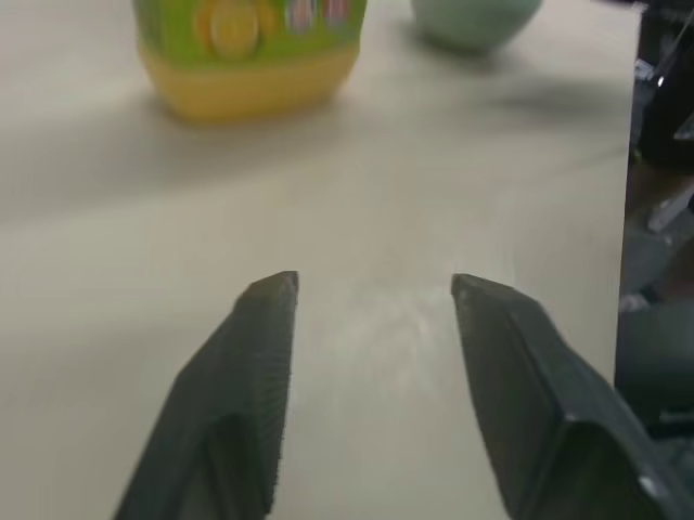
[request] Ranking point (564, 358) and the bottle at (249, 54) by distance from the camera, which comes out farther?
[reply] The bottle at (249, 54).
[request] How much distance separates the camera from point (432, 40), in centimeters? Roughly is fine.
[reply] 35 cm.
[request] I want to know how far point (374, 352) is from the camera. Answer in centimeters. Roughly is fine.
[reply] 15 cm.
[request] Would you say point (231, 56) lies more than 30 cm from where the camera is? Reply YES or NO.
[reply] NO.
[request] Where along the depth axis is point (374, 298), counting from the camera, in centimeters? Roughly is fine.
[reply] 17 cm.
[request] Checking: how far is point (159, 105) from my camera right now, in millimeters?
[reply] 228 mm.
